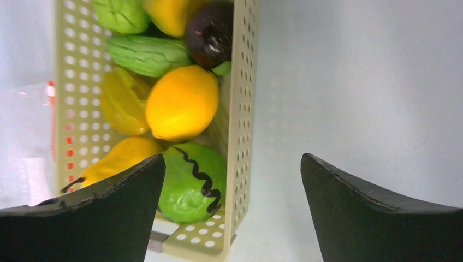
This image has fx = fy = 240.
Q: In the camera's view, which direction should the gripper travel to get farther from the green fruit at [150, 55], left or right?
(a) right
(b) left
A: a
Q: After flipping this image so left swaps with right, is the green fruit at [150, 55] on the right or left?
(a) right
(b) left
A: a
